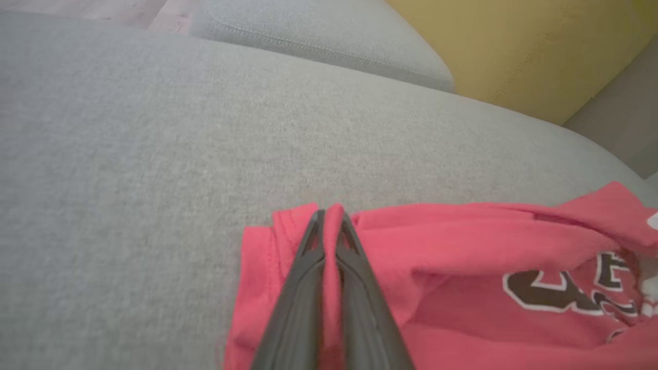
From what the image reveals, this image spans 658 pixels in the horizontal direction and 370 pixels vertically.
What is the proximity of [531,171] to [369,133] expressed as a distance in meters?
0.182

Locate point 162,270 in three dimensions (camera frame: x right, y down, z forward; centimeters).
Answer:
(-7.0, 3.1, 10.3)

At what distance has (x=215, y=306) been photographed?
0.101 meters

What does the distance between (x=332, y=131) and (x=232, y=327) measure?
0.148 metres

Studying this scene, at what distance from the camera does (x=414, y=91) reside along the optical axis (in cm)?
31.4

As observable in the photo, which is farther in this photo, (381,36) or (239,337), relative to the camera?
(381,36)

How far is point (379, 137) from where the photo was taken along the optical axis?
20.9cm

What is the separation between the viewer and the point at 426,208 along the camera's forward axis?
137 millimetres

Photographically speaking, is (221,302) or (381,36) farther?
(381,36)

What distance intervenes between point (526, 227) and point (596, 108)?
783mm

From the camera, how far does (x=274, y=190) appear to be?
143mm

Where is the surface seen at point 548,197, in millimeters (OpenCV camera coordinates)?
(205, 1, 228)

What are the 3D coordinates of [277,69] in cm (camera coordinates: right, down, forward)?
(-5.1, -12.5, 24.7)

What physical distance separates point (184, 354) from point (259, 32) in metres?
0.456

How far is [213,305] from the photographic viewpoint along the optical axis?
0.331ft

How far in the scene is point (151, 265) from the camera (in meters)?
0.103

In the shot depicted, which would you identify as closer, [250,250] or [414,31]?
[250,250]

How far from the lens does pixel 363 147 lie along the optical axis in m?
0.193

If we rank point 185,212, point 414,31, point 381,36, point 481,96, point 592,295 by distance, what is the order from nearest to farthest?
1. point 185,212
2. point 592,295
3. point 381,36
4. point 481,96
5. point 414,31

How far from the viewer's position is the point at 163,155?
13.8 cm

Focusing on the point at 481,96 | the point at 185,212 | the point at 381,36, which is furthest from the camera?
the point at 481,96

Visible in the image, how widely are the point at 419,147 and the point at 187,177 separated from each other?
176mm

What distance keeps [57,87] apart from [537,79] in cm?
73.7
